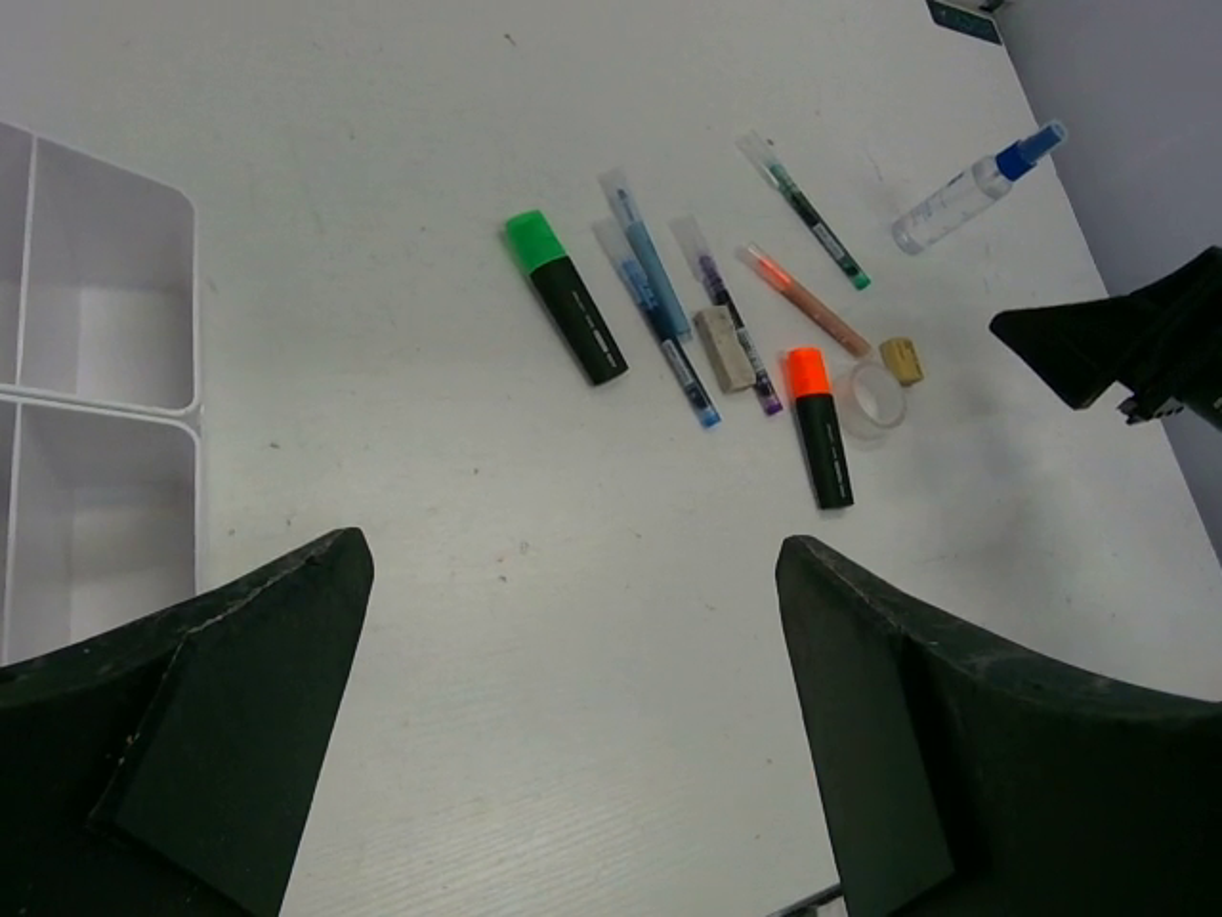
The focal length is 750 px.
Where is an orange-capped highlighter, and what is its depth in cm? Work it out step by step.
Location: (804, 367)
Edge pixels: (801, 348), (836, 507)
Size in the image = sqrt((836 - 801)**2 + (507 - 348)**2) = 163 px
True size ~ 10.5 cm
Depth = focal length * true size / size in the image = 750 * 10.5 / 163 = 48.3 cm
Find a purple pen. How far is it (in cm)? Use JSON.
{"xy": [684, 228], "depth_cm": 49.4}
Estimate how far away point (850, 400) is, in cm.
49.7
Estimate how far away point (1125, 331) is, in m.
0.403
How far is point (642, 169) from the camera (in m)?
0.493
